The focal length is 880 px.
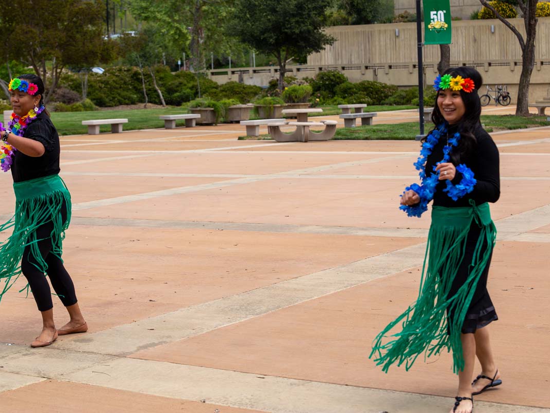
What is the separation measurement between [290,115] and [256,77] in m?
24.2

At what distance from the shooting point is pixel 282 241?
9501 mm

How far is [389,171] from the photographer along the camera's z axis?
52.3 ft

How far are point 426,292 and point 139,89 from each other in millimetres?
56165

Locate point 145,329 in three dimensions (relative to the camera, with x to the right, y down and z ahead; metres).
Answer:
(-0.92, 0.87, 6.23)

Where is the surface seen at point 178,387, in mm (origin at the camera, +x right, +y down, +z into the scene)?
(-544, 1017, 4921)

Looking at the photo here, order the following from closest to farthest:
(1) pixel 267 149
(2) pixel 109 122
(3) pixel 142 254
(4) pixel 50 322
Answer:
(4) pixel 50 322 < (3) pixel 142 254 < (1) pixel 267 149 < (2) pixel 109 122

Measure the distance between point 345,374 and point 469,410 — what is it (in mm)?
942

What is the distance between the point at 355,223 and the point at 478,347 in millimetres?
5858

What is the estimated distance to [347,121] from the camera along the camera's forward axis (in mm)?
29975

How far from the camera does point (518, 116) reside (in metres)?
31.2

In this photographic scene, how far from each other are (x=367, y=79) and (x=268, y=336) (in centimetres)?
4894

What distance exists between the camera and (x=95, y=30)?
33474 mm

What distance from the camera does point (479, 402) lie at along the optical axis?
15.0 feet

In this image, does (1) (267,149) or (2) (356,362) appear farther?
(1) (267,149)

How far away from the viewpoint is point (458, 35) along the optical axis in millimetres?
51813

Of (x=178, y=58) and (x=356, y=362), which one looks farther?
(x=178, y=58)

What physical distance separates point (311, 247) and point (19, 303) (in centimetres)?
314

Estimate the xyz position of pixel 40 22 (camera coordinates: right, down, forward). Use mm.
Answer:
(-8592, -6728, 32147)

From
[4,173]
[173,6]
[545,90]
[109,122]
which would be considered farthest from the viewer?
[173,6]

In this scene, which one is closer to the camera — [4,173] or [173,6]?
[4,173]

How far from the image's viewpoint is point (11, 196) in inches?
552

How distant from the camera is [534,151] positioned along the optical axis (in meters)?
19.3
